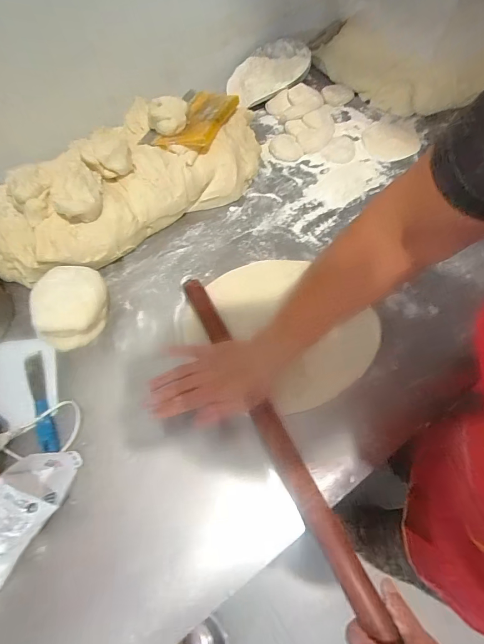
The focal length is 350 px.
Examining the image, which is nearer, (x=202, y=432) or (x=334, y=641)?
(x=202, y=432)

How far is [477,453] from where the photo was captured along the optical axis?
0.386 metres

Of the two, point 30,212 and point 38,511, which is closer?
point 38,511

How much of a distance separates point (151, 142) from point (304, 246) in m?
0.313

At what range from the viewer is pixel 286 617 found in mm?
921

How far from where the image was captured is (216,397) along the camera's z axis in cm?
41.9

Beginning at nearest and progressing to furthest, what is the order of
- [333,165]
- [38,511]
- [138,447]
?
[38,511] < [138,447] < [333,165]

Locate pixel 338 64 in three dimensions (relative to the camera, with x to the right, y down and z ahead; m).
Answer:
(0.219, -0.593, 0.786)

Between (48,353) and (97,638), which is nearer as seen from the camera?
(97,638)

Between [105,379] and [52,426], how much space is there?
0.283 ft

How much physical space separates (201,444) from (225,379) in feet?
0.323

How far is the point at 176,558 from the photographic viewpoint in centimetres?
40.0

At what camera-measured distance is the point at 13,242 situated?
20.33 inches

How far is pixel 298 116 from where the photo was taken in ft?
2.332

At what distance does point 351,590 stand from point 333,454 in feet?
0.419

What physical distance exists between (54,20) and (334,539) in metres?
0.784

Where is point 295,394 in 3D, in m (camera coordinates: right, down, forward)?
(0.067, 0.092, 0.469)

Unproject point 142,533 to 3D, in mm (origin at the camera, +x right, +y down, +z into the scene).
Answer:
(-115, 241, 412)

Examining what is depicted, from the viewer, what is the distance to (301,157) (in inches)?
27.02

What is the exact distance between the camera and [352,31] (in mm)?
787

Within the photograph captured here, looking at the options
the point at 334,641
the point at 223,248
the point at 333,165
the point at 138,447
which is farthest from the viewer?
the point at 334,641

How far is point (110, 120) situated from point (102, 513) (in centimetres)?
79.8

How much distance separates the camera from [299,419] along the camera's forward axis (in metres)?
0.459
